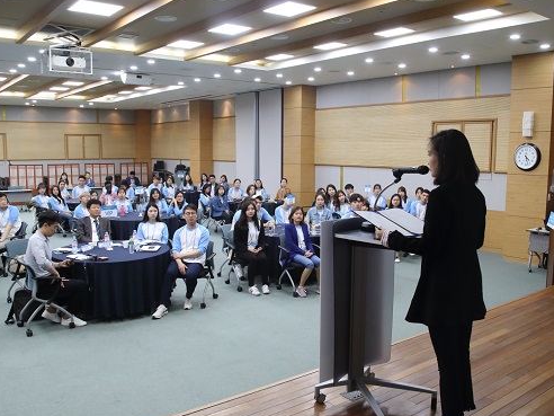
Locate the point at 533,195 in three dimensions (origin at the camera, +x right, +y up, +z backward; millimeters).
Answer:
(4779, 230, -9358)

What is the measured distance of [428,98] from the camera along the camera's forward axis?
11.5 metres

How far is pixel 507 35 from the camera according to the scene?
7.81 m

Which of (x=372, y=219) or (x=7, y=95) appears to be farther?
(x=7, y=95)

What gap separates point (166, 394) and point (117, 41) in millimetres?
7332

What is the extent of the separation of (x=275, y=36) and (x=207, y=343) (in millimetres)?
5522

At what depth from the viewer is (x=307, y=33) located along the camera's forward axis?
28.6ft

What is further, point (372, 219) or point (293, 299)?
point (293, 299)

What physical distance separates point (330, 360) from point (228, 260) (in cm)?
571

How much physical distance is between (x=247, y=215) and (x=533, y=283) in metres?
4.77

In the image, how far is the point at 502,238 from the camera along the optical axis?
34.1 ft

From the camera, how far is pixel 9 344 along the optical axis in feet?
18.0

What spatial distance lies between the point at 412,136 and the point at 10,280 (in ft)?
29.2

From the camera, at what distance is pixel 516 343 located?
183 inches

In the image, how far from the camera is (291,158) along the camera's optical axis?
14581mm

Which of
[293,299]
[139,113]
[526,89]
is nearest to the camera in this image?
[293,299]

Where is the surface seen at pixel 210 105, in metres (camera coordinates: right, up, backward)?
(-2.52, 3.85, -18.91)

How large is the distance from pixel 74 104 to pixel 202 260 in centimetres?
1608

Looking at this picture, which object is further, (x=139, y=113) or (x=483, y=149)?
(x=139, y=113)

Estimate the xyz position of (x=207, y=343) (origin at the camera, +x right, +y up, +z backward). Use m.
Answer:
(-0.76, -1.48, -5.51)

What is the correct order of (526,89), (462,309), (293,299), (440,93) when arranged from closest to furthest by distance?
(462,309) → (293,299) → (526,89) → (440,93)

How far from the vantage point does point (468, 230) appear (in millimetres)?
2637

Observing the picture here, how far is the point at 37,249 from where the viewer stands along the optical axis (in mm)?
5729
